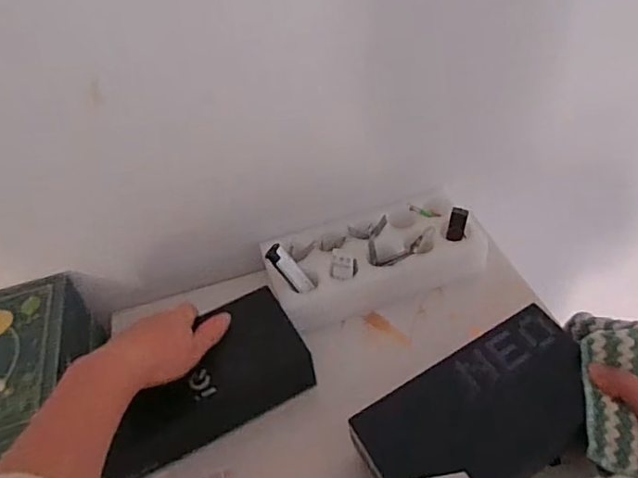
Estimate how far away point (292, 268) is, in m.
0.52
